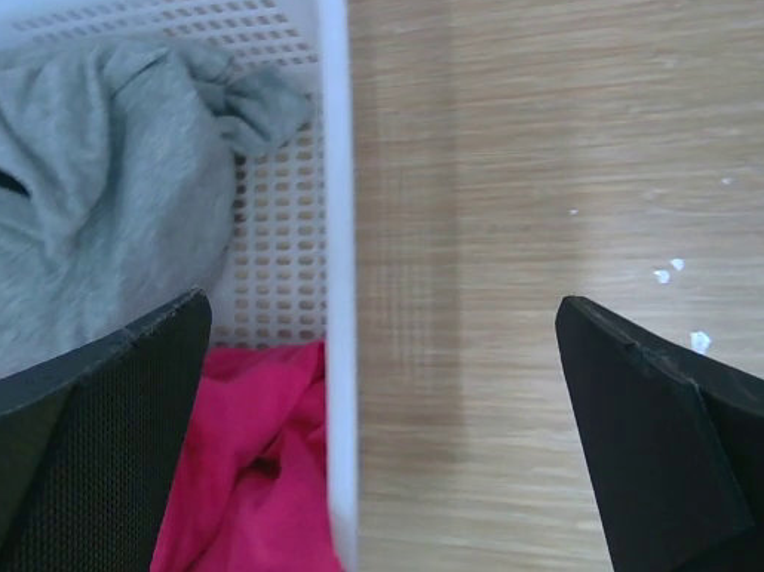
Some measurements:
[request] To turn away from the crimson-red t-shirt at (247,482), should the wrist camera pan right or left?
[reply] right
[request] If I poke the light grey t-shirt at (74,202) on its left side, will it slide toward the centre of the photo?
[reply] yes
